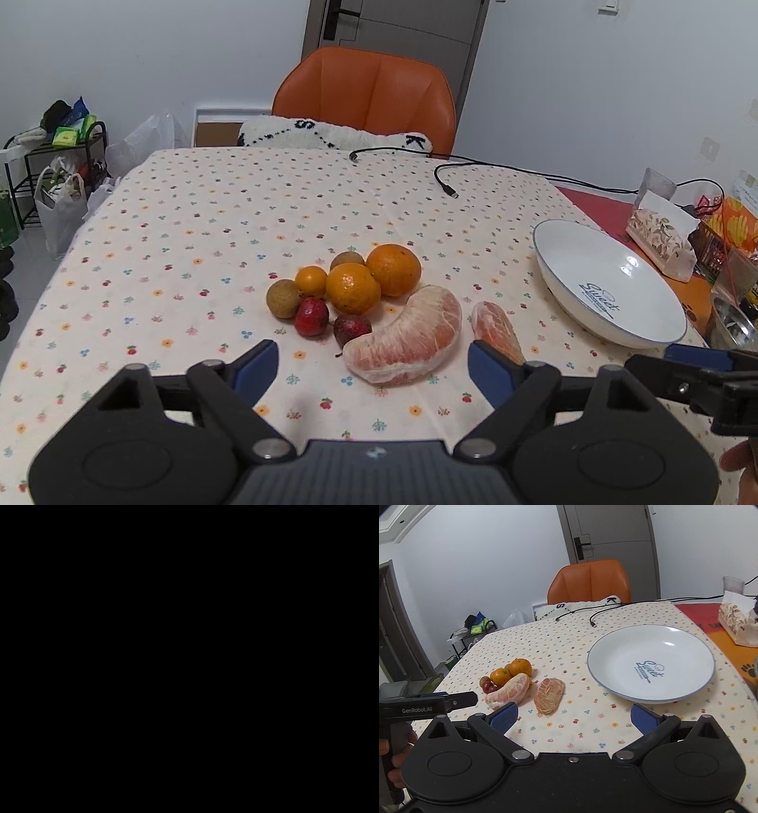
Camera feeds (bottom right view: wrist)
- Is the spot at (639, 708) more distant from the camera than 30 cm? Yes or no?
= no
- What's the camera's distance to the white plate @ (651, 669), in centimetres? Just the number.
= 27.2
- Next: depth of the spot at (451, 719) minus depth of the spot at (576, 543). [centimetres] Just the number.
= -113.4
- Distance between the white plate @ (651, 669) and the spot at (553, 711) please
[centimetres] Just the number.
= 17.0
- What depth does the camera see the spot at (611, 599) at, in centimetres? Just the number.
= 79.3
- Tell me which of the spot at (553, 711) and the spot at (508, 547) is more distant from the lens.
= spot at (508, 547)
